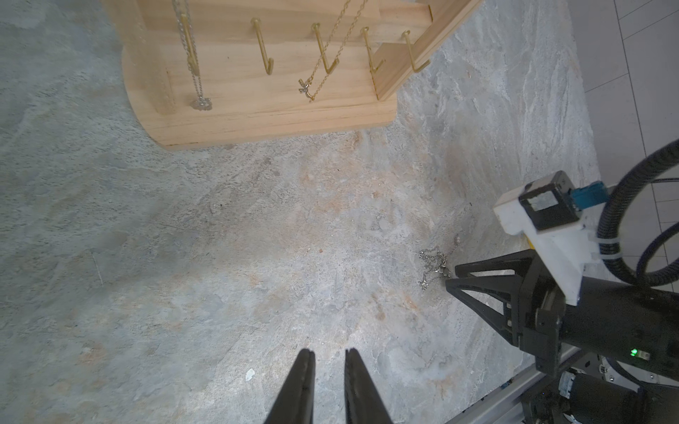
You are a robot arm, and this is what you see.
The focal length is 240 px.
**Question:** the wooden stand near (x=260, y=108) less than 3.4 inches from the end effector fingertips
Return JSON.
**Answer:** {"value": false}

